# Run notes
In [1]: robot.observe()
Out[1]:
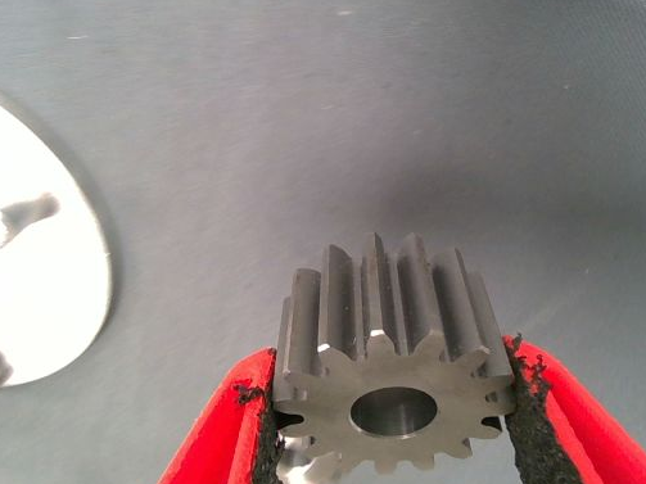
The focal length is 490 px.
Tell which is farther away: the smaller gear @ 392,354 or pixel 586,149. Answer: Pixel 586,149
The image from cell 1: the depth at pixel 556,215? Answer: 173 mm
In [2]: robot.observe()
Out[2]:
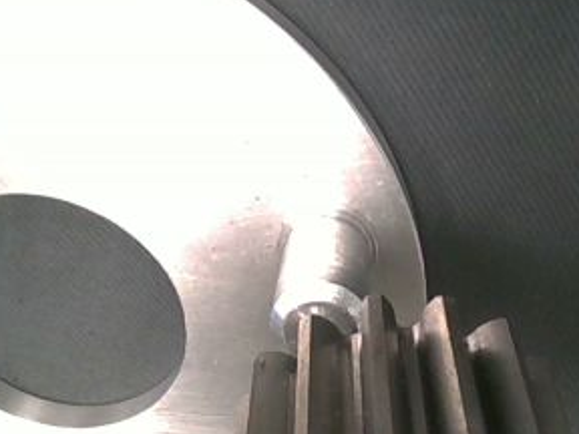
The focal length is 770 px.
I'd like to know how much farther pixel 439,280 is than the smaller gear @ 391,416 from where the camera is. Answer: 66 mm
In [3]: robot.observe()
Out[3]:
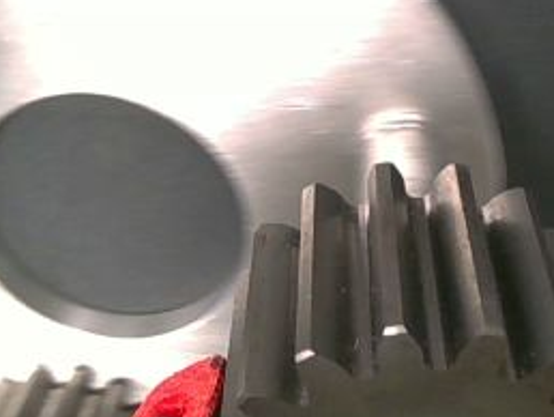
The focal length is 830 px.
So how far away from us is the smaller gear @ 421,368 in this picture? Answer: 77 mm
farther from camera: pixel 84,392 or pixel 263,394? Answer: Pixel 84,392
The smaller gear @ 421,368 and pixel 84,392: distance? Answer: 107 mm
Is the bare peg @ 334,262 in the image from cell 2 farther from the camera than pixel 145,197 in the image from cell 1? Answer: No
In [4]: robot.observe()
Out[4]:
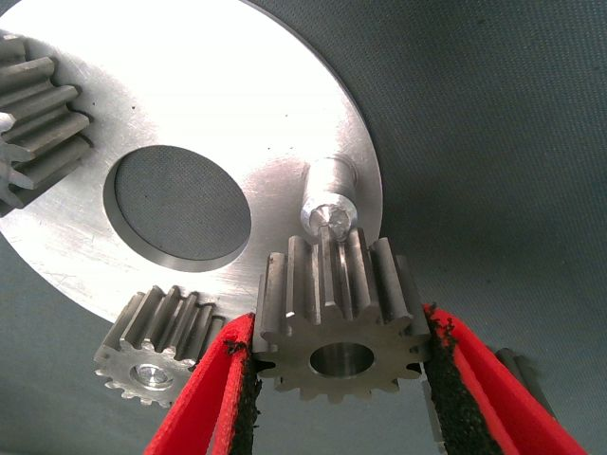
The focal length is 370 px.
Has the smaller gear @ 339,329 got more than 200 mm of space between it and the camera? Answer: No
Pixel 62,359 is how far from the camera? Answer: 188 mm
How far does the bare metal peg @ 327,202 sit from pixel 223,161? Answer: 41 mm
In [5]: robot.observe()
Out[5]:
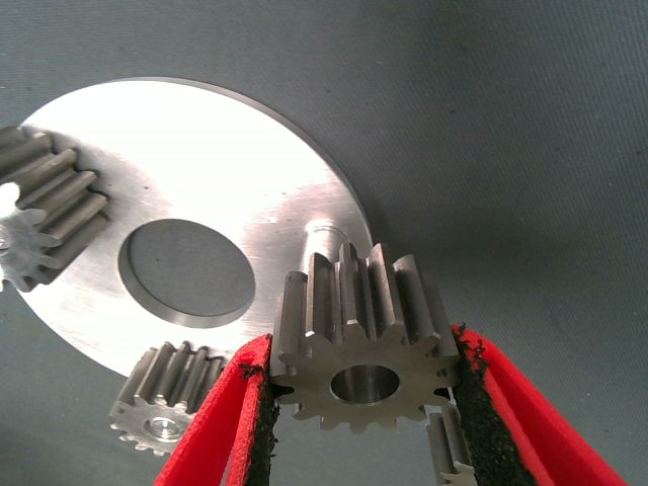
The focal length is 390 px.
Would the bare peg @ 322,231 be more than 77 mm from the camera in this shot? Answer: Yes
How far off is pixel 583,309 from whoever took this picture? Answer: 156 mm
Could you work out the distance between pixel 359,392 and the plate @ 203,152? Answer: 81 mm
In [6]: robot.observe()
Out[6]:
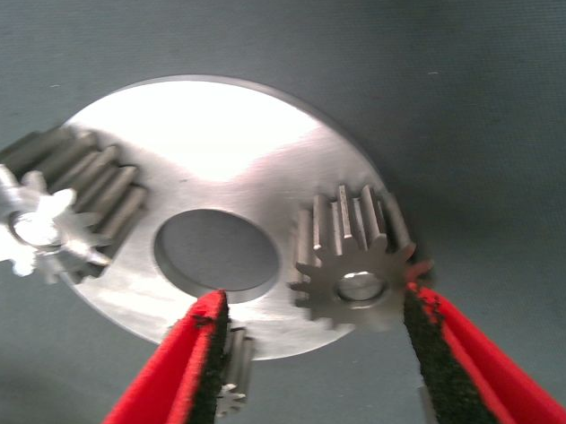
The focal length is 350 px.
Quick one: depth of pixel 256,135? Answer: 105 mm
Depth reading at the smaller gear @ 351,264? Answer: 98 mm
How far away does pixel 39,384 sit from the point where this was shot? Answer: 227 mm
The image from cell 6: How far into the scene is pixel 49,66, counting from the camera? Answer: 102 mm
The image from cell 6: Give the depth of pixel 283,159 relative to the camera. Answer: 109 mm
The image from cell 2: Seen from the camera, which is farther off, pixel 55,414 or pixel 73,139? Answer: Pixel 55,414
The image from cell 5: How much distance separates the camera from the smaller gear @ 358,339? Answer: 75 mm
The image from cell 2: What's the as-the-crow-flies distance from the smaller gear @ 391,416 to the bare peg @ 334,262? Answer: 45 mm
